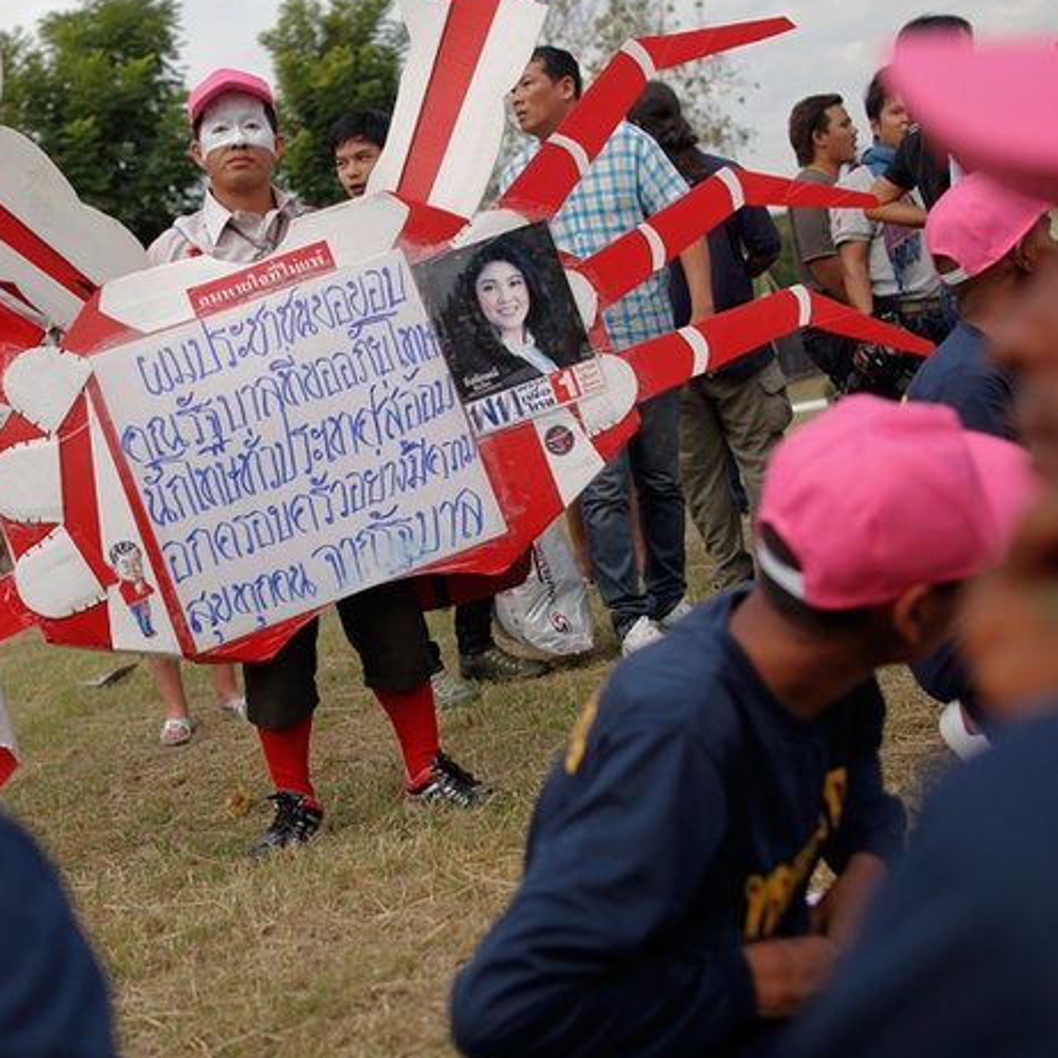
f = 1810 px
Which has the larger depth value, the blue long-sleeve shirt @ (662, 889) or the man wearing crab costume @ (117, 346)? The man wearing crab costume
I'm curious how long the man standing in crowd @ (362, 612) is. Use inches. 58.2 inches
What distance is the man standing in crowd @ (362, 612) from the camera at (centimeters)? 354.3 centimeters
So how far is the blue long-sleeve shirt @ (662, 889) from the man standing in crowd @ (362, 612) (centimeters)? 169.6 centimeters
